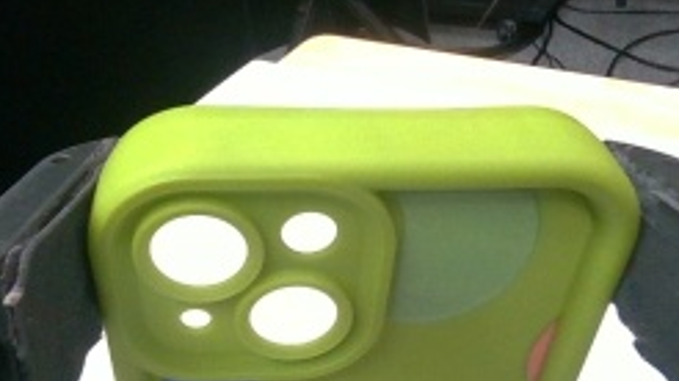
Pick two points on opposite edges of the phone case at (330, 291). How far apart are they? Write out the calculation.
True span ≈ 7.0 cm
Endpoints: (100, 291), (611, 291)
Apparent span = 611 - 100 = 511 px
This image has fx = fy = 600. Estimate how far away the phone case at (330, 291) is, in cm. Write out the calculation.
Distance = focal length * true span / apparent span = 600 * 7.0 / 511 = 8.2 cm
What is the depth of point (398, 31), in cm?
170.3
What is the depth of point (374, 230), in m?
0.076
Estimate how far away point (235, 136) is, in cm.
7.7
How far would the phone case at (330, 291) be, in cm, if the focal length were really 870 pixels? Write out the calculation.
Distance = focal length * true span / apparent span = 870 * 7.0 / 511 = 11.9 cm
